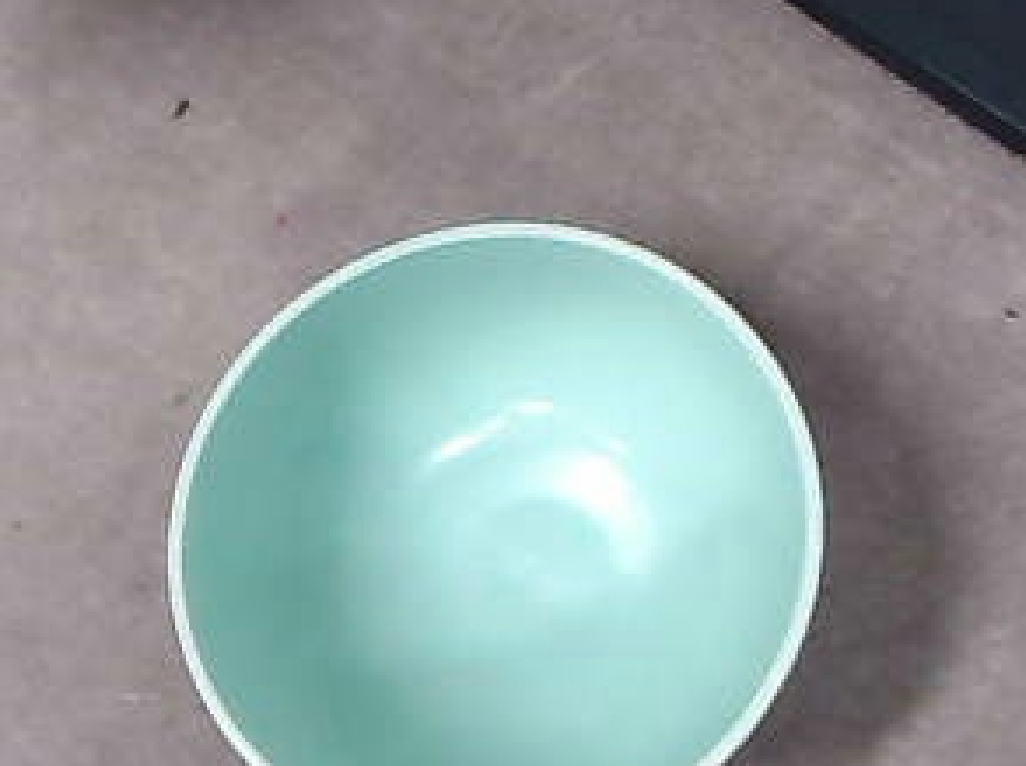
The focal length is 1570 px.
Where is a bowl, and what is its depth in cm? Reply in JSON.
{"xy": [505, 536], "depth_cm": 33.7}
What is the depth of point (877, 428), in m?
0.325
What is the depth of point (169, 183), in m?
0.391
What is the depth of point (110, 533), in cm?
37.2
